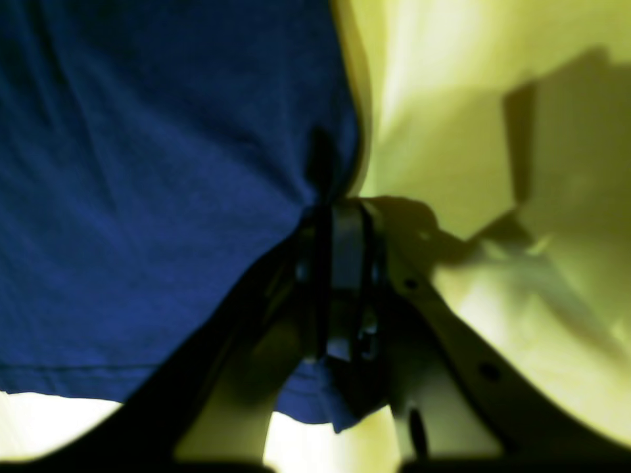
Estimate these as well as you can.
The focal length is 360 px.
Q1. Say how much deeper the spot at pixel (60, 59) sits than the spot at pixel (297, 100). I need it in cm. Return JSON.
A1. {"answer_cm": 4.3}

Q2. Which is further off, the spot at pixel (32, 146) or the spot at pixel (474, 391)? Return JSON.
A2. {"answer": "spot at pixel (32, 146)"}

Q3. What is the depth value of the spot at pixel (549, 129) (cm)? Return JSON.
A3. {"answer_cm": 8.6}

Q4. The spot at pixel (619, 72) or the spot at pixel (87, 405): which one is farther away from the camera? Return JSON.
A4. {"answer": "spot at pixel (87, 405)"}

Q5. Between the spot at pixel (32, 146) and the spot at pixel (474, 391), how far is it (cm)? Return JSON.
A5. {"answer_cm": 20.8}

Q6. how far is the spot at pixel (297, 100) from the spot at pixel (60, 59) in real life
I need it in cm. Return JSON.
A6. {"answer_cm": 11.5}

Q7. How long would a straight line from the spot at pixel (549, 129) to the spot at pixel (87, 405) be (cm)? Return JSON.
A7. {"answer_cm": 28.9}

